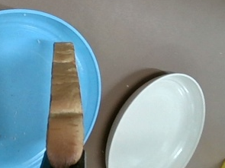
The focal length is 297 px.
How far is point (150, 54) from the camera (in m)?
0.409
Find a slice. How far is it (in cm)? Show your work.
Location: (66, 106)
Edge pixels: (50, 107), (82, 107)
Span in pixels = 82 - 50 = 32 px
True span ≈ 1.5 cm
Depth = focal length · true span / span in pixels = 297 · 1.5 / 32 = 13.9 cm
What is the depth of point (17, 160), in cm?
31.2
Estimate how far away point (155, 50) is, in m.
0.413
